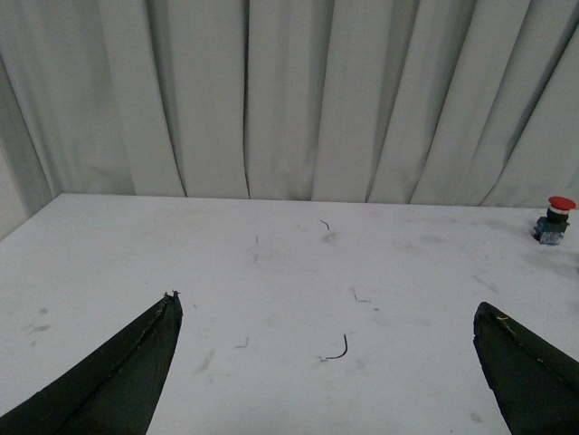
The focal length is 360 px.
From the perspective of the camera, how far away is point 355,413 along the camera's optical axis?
0.341 metres

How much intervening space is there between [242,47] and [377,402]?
1.638ft

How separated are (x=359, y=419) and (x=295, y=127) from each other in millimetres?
441

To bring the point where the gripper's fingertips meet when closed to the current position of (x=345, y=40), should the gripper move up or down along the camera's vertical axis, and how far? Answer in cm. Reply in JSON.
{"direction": "up", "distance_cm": 28.4}

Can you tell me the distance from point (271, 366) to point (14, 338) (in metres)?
0.293

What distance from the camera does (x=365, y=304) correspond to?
468mm

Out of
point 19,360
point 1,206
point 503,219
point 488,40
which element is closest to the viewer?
point 19,360

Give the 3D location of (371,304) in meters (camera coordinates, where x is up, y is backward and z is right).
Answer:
(-0.106, -0.469, 0.106)

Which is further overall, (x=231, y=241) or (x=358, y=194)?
(x=358, y=194)

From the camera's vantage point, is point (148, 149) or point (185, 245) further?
point (148, 149)

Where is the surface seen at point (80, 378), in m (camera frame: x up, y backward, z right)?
(-0.029, -0.067, -0.039)

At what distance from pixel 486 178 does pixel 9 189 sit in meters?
0.831

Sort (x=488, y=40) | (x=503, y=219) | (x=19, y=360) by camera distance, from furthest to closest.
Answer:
(x=503, y=219) > (x=488, y=40) > (x=19, y=360)

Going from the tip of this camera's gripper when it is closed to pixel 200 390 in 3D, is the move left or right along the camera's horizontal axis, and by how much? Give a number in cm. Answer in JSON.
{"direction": "left", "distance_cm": 9.8}

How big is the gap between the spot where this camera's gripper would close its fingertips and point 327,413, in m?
0.288

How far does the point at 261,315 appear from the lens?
444mm

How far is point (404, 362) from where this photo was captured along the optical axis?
39.3cm

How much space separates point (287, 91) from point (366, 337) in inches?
15.13

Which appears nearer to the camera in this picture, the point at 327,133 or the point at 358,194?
the point at 327,133

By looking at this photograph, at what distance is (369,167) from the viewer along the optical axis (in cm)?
64.7

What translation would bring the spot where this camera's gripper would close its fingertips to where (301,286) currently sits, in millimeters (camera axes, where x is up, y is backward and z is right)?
(-66, -391, 7)

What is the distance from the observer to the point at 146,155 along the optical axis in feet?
2.077

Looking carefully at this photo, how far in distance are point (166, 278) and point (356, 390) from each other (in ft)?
0.952

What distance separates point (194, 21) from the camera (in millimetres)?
512

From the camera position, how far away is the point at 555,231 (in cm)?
59.0

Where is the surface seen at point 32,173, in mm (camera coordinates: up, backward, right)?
(86, -632, -457)

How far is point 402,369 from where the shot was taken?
38.5 centimetres
